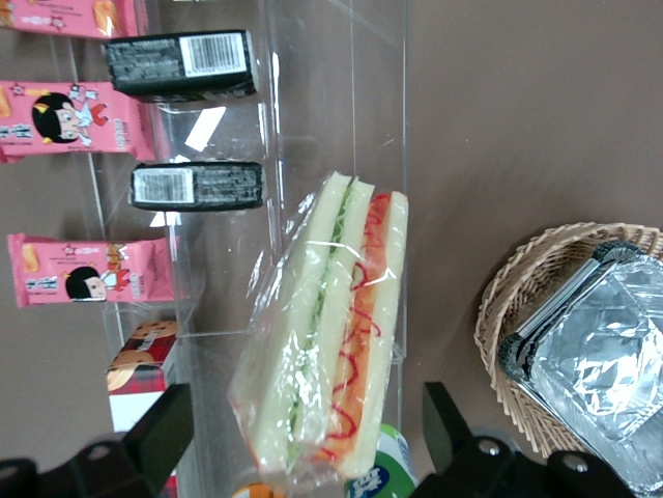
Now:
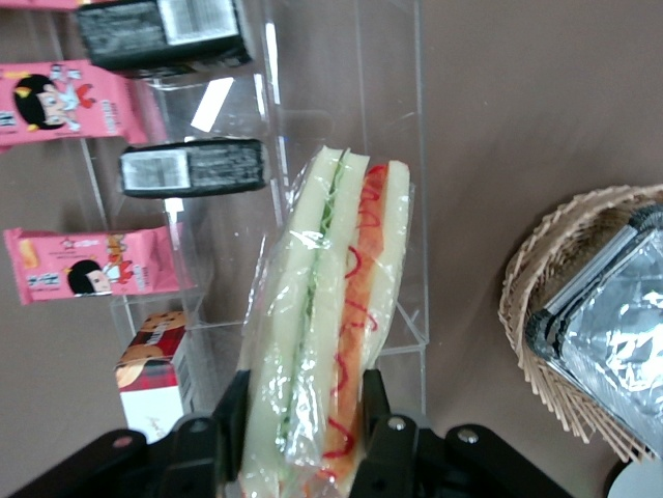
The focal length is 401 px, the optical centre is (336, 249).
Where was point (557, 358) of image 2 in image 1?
[527, 380]
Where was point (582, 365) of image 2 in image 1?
[551, 389]
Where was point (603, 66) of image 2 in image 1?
[572, 114]
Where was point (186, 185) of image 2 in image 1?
[191, 200]
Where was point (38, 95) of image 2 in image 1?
[56, 112]
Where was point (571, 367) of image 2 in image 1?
[540, 390]
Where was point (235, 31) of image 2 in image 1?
[245, 68]
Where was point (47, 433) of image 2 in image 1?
[25, 439]
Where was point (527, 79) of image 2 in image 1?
[505, 121]
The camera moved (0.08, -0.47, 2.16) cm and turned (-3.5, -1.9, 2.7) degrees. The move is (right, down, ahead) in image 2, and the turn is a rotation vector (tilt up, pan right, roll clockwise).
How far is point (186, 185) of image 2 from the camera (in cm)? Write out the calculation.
In image 1: (191, 200)
Lens distortion: small
Corrected for the turn = (191, 200) rotated by (3.5, 1.9, -2.7) degrees = (202, 182)
Disparity in x = 202 - 186 = 16 px
Pixels from centre = 202 - 336 = -134 px
Depth = (focal length * move right - pixels from centre * move ahead) / disparity = (401 * 0.08 - (-134) * 2.16) / 16 = (32.08 - (-289.44)) / 16 = 321.52 / 16 = 20.1 cm
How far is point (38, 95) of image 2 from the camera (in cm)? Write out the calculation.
In image 1: (56, 112)
Lens distortion: small
Corrected for the turn = (56, 112) rotated by (3.5, 1.9, -2.7) degrees = (63, 101)
Disparity in x = 63 - 38 = 25 px
Pixels from centre = 63 - 336 = -273 px
Depth = (focal length * move right - pixels from centre * move ahead) / disparity = (401 * 0.08 - (-273) * 2.16) / 25 = (32.08 - (-589.68)) / 25 = 621.76 / 25 = 24.9 cm
